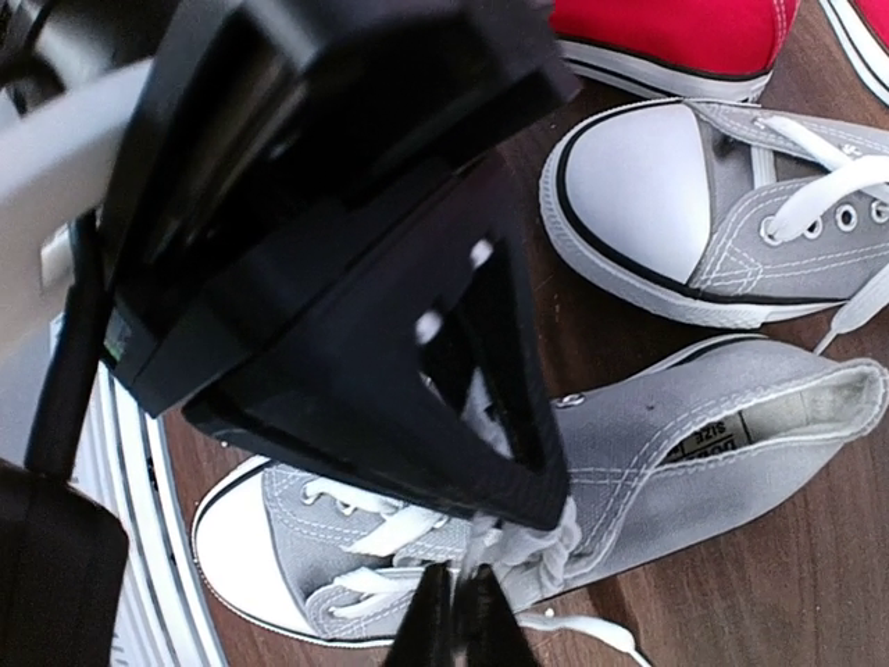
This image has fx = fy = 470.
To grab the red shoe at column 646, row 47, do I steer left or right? right
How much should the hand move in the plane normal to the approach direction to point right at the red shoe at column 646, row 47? right by 3.0 in / up by 5.1 in
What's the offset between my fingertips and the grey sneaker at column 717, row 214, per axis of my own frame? right by 3.2 in / up by 2.7 in / forward by 2.8 in
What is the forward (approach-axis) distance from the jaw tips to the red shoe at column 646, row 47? ~5.0 in
